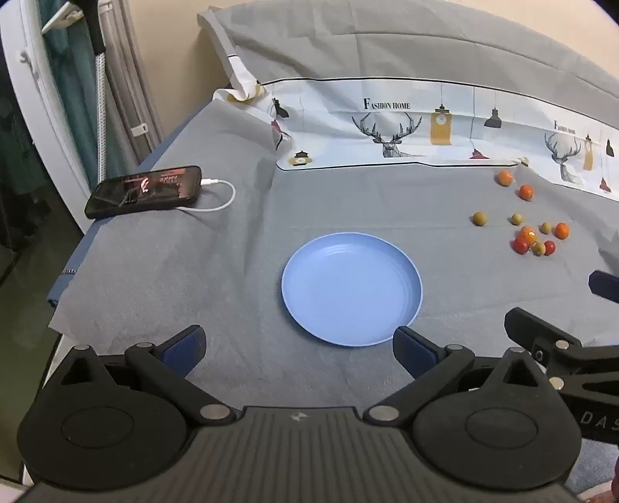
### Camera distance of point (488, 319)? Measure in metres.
approx. 0.364 m

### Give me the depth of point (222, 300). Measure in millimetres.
approx. 338 mm

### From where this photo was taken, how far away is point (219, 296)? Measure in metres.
approx. 0.335 m

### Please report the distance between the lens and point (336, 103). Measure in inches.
approx. 25.8 in

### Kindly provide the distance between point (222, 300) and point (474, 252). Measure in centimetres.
approx. 42.6 cm

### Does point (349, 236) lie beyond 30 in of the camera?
no

